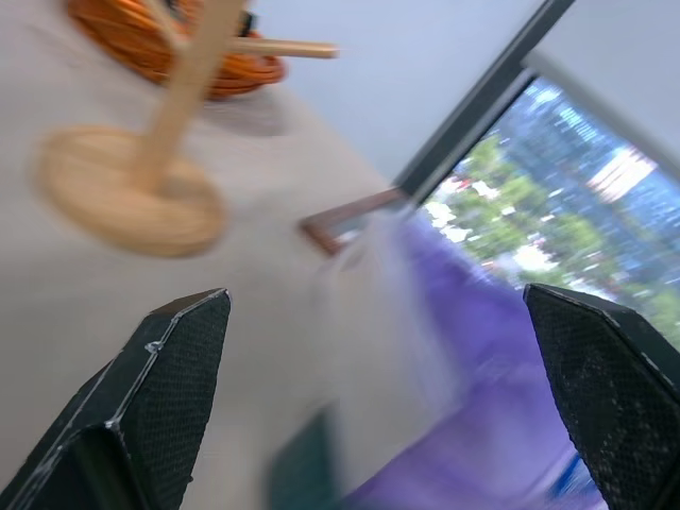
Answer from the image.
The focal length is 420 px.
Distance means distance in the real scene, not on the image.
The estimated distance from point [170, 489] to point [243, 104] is 510 mm.
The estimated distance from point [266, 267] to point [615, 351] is 270 mm.
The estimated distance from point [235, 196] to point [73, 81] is 156 mm.
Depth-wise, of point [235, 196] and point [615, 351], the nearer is point [615, 351].
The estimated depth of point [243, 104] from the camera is 518 mm.
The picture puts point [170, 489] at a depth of 69 mm.
